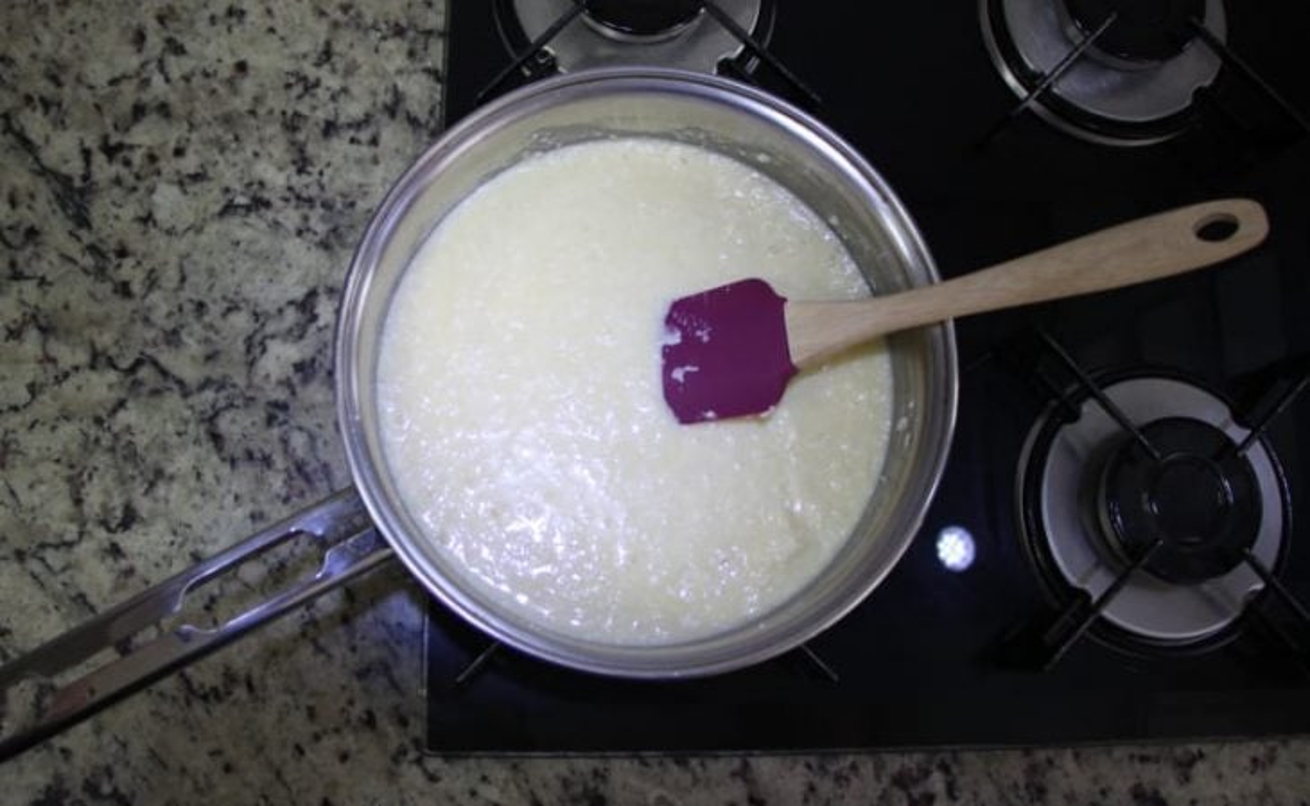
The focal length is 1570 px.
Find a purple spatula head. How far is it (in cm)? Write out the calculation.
Location: (725, 352)
Edge pixels: (686, 422), (765, 282)
Size in the image = sqrt((765 - 686)**2 + (422 - 282)**2) = 161 px
Real size ~ 6.8 cm
Distance = focal length * real size / size in the image = 1570 * 6.8 / 161 = 66.3 cm
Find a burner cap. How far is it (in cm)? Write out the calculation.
Location: (1181, 501)
Edge pixels: (1129, 438), (1235, 566)
Size in the image = sqrt((1235 - 1129)**2 + (566 - 438)**2) = 166 px
Real size ~ 6.7 cm
Distance = focal length * real size / size in the image = 1570 * 6.7 / 166 = 63.4 cm
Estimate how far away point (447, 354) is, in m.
0.675
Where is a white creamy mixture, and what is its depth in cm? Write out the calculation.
Location: (593, 408)
Edge pixels: (496, 178), (743, 620)
Size in the image = sqrt((743 - 496)**2 + (620 - 178)**2) = 506 px
Real size ~ 21.8 cm
Distance = focal length * real size / size in the image = 1570 * 21.8 / 506 = 67.6 cm
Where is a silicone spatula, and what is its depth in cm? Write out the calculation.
Location: (808, 334)
Edge pixels: (663, 367), (1266, 221)
Size in the image = sqrt((1266 - 663)**2 + (367 - 221)**2) = 620 px
Real size ~ 25.4 cm
Distance = focal length * real size / size in the image = 1570 * 25.4 / 620 = 64.3 cm
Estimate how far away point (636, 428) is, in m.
0.671
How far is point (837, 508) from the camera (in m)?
0.676
